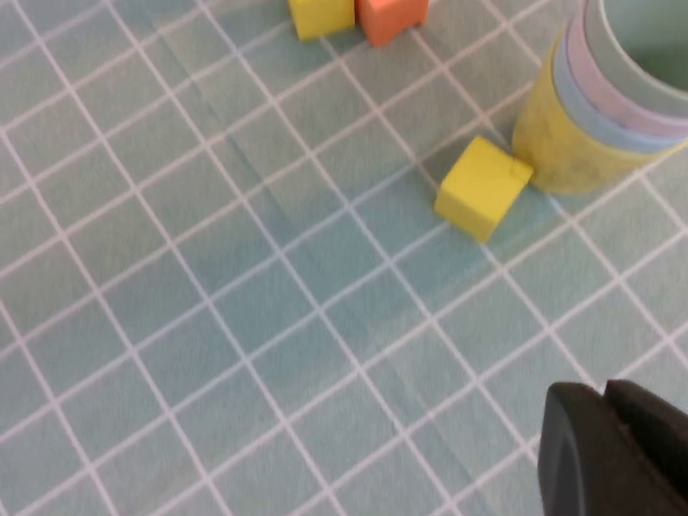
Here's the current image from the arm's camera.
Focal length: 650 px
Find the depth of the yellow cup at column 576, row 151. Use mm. The camera is 294 mm from the yellow cup at column 576, row 151.
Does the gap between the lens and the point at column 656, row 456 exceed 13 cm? No
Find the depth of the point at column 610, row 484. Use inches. 3.2 in.
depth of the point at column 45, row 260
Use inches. I'd estimate 14.5 in.
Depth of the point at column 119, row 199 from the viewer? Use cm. Somewhere near 37.7 cm.
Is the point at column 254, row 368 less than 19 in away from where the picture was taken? Yes
